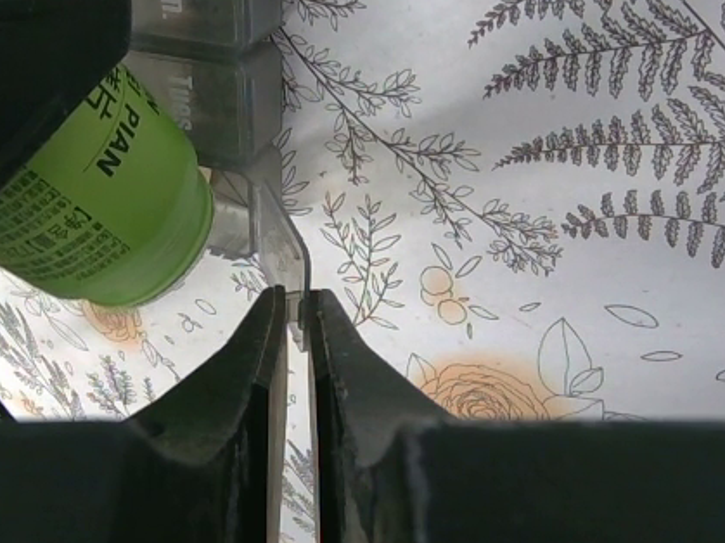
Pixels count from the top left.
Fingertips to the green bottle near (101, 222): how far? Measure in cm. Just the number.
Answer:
4.5
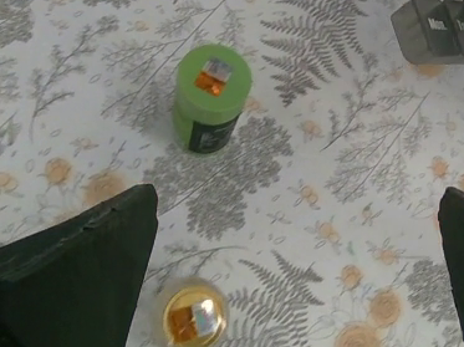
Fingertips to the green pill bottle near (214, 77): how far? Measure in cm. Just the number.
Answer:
18.8
